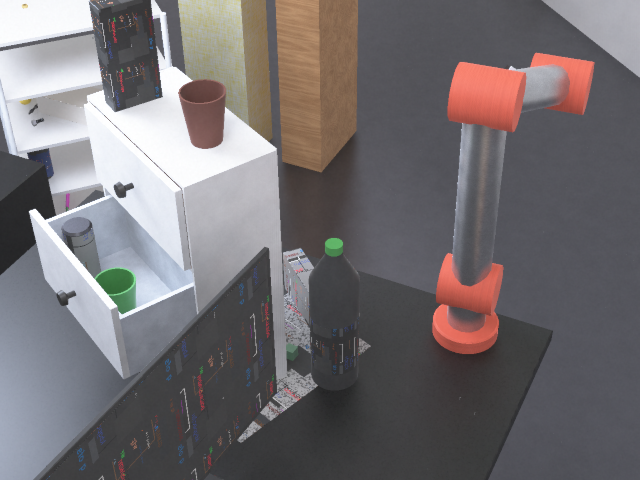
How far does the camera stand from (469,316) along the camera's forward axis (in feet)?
6.317

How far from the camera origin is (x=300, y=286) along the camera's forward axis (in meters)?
1.998

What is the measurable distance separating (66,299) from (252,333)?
333 millimetres

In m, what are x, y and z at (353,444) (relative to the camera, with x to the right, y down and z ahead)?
(0.058, 0.354, 1.789)

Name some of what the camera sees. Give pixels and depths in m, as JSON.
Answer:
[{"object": "bottle", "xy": [334, 319], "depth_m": 1.775}]

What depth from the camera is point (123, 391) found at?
134.0 cm

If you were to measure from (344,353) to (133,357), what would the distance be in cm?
38.2

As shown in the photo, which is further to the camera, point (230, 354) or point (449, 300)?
point (449, 300)

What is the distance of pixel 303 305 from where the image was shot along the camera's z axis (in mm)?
2014

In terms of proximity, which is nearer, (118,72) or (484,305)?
(118,72)

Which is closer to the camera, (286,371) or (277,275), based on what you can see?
(277,275)

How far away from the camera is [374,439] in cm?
179.7

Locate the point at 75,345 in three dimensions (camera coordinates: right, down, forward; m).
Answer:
(-0.471, 0.203, 1.987)

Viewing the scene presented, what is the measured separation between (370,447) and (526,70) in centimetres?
69.4

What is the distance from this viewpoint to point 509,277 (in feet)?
11.617

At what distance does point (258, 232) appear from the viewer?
167.6 cm

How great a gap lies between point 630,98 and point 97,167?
10.454ft

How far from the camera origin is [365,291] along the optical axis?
209.7cm
